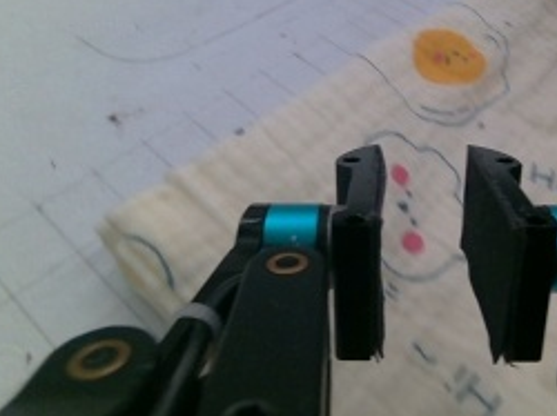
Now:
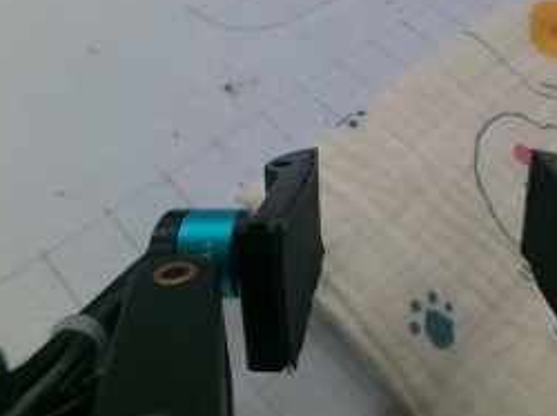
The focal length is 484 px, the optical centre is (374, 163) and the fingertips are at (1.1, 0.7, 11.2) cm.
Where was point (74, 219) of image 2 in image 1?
out of view
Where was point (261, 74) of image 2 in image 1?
[149, 104]
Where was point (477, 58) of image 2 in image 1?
[364, 76]
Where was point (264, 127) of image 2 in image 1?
[146, 156]
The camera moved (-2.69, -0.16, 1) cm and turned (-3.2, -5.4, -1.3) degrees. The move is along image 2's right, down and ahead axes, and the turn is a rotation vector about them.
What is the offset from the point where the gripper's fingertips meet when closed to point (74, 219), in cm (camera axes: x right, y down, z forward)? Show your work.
In image 1: out of view, so can't triangulate
Depth ~ 14.3 cm
Right of the camera = (x - centre x) * depth / focal length = (74 - 374) * 14.3 / 484 = -8.9 cm
Down from the camera = (y - centre y) * depth / focal length = (219 - 163) * 14.3 / 484 = 1.7 cm
From the fingertips = (right, down, depth) - fingertips = (-8.9, 1.7, 14.3) - (1.1, 0.7, 11.2) = (-10.0, 1.0, 3.1) cm
Between the fingers? no
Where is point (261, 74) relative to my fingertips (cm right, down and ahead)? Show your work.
In image 1: (149, 104)
Lens distortion: small
Corrected for the turn = (149, 104) rotated by (3.2, 5.4, 1.3) degrees = (202, 75)
Disparity in x = 202 - 261 = -59 px
Pixels from centre = 202 - 374 = -172 px
Depth = (focal length * move right - pixels from centre * move ahead) / disparity = (484 * (-2.69) - (-172) * 1) / (-59) = (-1301.96 - (-172)) / (-59) = -1129.96 / (-59) = 19.2 cm
Right of the camera = (x - centre x) * depth / focal length = (261 - 374) * 19.2 / 484 = -4.5 cm
Down from the camera = (y - centre y) * depth / focal length = (74 - 163) * 19.2 / 484 = -3.5 cm
From the fingertips = (right, down, depth) - fingertips = (-4.5, -3.5, 19.2) - (1.1, 0.7, 11.2) = (-5.6, -4.2, 8.0) cm
Between the fingers? no
